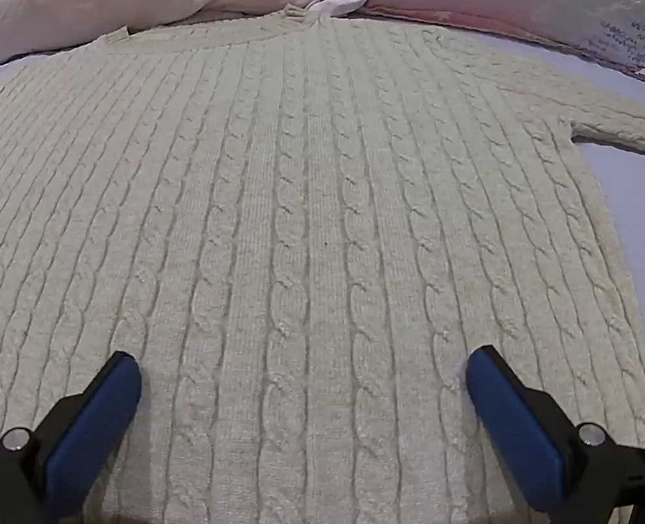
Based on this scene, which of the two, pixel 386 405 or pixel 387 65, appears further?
pixel 387 65

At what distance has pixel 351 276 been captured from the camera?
12.7 cm

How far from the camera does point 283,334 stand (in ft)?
0.37

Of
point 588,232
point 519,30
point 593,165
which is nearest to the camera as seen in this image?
point 588,232

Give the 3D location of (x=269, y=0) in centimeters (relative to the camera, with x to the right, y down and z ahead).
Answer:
(-4.5, -23.9, 29.7)

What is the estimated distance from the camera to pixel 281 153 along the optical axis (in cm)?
16.9

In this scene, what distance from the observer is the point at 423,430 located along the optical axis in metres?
0.10

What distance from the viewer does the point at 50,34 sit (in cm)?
27.6

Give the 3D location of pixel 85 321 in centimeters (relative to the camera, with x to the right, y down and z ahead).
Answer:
(-7.9, 2.1, 11.3)

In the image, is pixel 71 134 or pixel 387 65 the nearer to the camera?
pixel 71 134

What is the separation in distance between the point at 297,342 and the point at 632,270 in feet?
0.51

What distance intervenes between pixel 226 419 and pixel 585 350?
0.395 feet

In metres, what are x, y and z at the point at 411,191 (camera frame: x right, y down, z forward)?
(0.036, -0.029, 0.156)

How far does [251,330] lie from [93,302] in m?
0.06

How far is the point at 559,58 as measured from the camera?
1.040 ft

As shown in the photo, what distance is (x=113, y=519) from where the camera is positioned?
77 mm

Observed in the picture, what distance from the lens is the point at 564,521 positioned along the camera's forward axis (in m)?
0.04

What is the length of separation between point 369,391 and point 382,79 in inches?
7.39

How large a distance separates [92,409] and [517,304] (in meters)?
0.13

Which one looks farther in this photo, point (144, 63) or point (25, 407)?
point (144, 63)

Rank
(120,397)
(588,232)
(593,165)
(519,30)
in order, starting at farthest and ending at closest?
(519,30) > (593,165) > (588,232) > (120,397)

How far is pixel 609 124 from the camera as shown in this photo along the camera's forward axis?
22.1 cm

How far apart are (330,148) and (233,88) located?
8.2 cm
